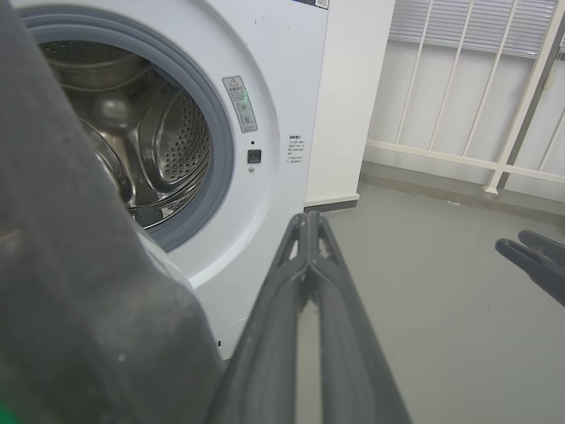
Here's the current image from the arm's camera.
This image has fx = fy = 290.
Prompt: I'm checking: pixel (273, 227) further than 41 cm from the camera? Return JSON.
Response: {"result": true}

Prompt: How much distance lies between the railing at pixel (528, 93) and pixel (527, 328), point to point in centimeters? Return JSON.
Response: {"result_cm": 121.1}

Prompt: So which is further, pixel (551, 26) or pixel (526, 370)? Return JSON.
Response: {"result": "pixel (551, 26)"}

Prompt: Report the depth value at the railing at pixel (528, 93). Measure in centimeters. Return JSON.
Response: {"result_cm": 131.5}

